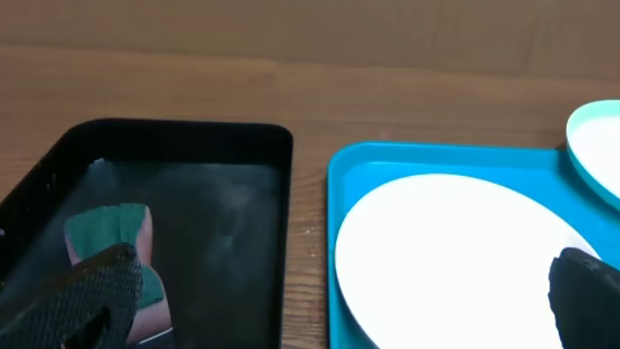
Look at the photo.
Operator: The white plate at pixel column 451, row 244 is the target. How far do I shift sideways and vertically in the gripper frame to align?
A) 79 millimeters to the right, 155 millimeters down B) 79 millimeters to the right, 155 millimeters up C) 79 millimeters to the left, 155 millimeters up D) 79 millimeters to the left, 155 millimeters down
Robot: A) 79 millimeters to the right, 155 millimeters down
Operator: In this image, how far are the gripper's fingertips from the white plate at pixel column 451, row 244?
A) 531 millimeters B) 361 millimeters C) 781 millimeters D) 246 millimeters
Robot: D) 246 millimeters
